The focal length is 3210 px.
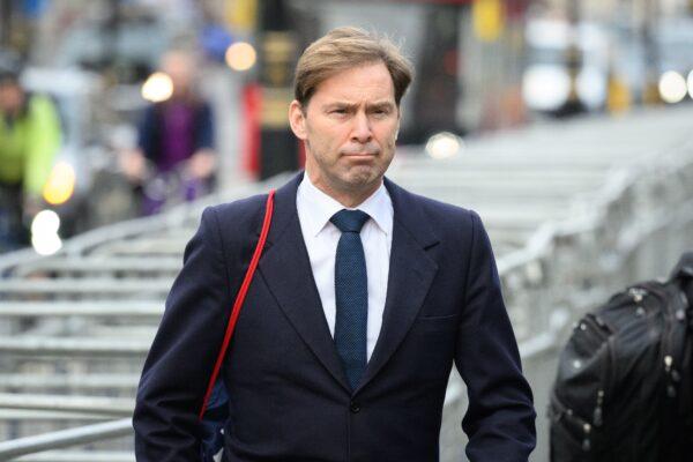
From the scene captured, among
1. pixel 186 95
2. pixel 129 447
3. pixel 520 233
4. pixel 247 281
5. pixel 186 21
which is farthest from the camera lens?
pixel 186 21

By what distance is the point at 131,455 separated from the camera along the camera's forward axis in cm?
934

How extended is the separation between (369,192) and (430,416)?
47cm

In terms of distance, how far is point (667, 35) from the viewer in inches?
3146

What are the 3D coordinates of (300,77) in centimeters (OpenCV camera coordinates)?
(-9, -31, 641)

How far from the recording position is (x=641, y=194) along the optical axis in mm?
19600

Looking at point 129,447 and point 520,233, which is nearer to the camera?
point 129,447

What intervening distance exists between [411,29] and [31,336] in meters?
30.8

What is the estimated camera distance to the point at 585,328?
29.0ft

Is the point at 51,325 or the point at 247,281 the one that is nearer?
the point at 247,281

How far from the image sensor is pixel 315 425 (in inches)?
247

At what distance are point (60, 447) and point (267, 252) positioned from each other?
1296 millimetres

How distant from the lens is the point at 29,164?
795 inches

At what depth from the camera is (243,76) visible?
39.9 metres

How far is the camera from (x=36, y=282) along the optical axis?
38.4 ft

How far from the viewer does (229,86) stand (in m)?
41.9

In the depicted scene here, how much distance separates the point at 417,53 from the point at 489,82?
4309 mm

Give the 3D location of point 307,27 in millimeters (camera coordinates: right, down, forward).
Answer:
(-460, -2425, 38179)

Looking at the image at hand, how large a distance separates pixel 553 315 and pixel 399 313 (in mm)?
6463

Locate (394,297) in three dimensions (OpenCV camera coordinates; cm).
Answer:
(9, 13, 635)

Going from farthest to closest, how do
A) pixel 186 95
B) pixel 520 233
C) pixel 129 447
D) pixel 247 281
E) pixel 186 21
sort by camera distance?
pixel 186 21 > pixel 186 95 > pixel 520 233 > pixel 129 447 > pixel 247 281

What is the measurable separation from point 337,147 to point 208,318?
422 mm

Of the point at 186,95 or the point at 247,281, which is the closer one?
the point at 247,281
